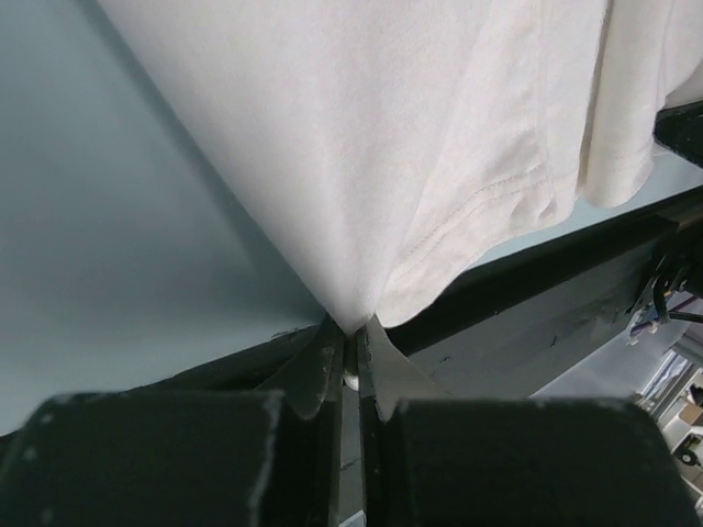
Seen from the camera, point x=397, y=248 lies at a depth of 0.13 m.
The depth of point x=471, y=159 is 0.15 m.
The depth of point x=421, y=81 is 0.11 m.
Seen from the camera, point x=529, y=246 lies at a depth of 0.23 m.
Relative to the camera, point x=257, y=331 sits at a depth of 0.13 m.
